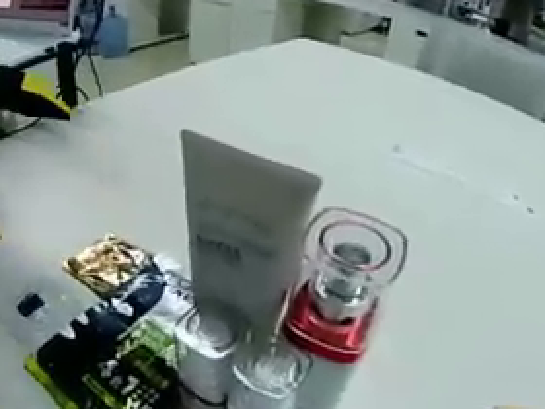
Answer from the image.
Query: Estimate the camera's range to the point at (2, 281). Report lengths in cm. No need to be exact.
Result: I'd estimate 31cm.
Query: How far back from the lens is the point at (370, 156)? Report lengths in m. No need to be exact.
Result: 0.57m from the camera.
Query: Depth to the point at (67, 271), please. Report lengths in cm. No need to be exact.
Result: About 33cm.
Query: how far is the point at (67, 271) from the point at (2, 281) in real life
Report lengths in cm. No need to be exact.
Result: They're about 6cm apart.
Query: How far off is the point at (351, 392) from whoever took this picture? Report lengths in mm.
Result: 267mm.
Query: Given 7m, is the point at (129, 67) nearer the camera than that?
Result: Yes.
